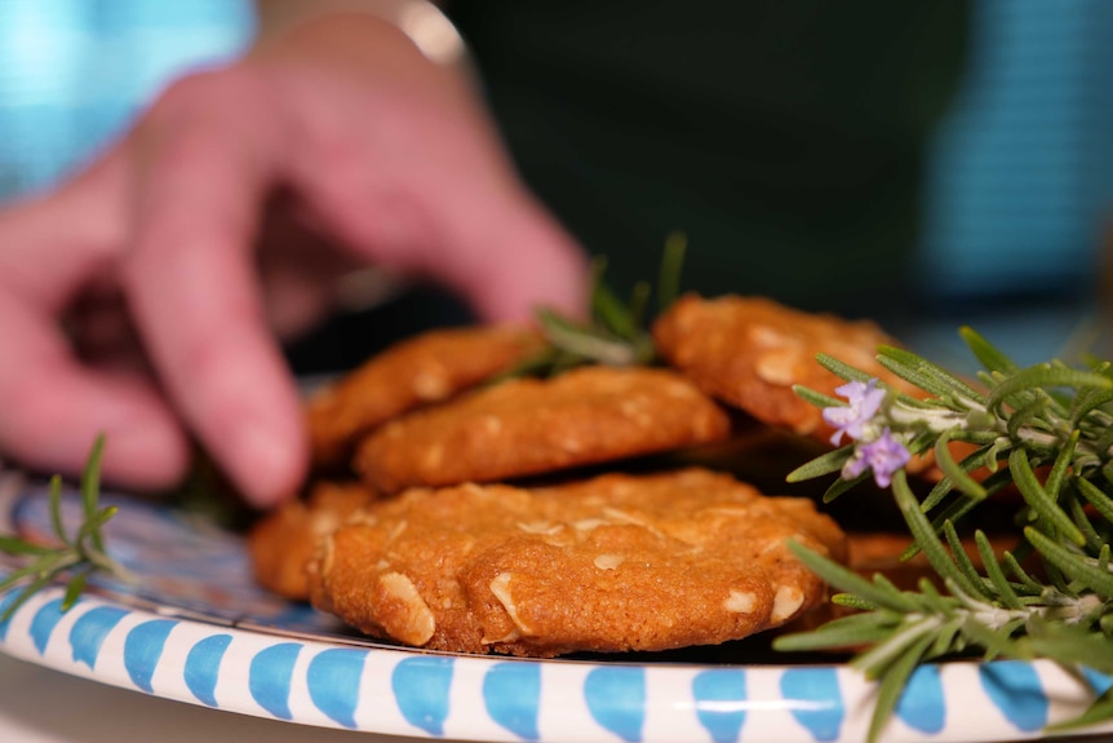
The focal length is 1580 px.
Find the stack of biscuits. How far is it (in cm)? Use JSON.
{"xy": [564, 491], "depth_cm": 24.2}
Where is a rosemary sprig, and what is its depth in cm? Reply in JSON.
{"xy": [606, 323], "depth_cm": 30.0}
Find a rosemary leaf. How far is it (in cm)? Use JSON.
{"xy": [1041, 498], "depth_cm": 18.7}
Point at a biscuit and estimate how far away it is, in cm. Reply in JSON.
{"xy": [573, 565], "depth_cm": 21.0}
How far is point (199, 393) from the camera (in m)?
0.31
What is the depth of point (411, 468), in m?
0.25
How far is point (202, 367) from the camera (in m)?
0.31
